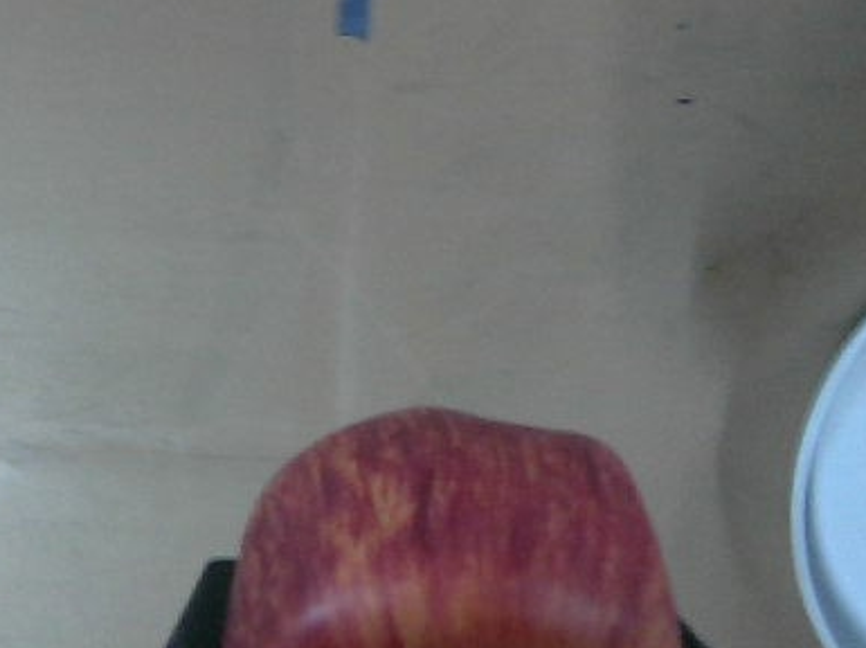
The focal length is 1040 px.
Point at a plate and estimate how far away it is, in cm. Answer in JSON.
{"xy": [862, 502], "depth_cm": 34.5}
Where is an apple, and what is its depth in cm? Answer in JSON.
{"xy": [453, 606], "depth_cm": 11.5}
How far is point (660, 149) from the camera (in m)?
0.34
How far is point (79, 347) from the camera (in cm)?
33.9
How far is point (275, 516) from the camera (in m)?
0.13
